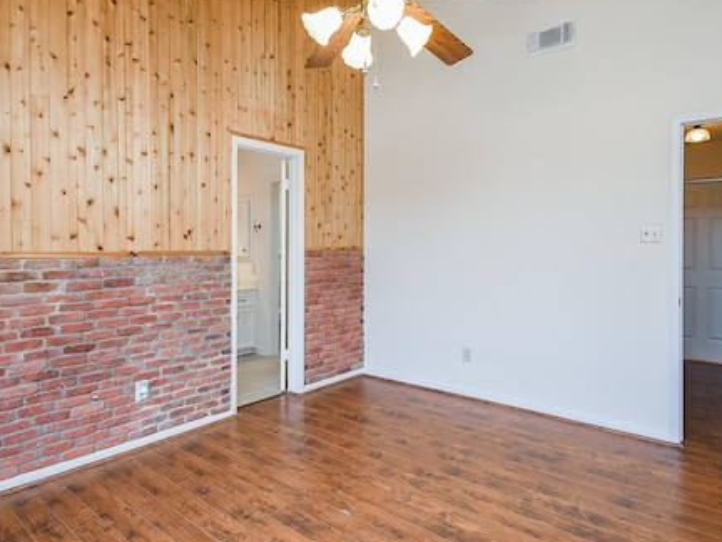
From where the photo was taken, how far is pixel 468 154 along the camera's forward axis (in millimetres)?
4181

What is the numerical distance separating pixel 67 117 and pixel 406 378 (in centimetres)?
344

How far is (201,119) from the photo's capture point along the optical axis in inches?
141

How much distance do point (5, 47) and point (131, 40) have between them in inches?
28.2

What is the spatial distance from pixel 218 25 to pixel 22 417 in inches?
115

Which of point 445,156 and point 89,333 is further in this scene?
point 445,156

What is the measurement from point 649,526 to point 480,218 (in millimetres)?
2464

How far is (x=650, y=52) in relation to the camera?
322 cm

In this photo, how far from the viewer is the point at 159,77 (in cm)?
333

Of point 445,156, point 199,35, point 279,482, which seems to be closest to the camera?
point 279,482

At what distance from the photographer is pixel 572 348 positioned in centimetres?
367

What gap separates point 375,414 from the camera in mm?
3909

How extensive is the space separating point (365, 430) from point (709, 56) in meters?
3.36

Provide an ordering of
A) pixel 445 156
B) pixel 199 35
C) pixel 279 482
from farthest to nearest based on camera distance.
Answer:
pixel 445 156 > pixel 199 35 > pixel 279 482

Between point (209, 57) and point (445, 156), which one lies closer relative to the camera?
point (209, 57)

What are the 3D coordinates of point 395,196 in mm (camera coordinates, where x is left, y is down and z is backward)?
(-339, -727, -4739)

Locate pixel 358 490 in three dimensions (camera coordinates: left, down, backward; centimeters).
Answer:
(1, 120, -272)

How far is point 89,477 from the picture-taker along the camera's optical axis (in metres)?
2.92

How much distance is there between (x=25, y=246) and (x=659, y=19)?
419cm

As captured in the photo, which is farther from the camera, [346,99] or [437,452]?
[346,99]

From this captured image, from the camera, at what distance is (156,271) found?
336cm

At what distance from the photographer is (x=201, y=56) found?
141 inches

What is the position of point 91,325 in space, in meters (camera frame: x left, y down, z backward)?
(1.66, 0.33, -3.07)
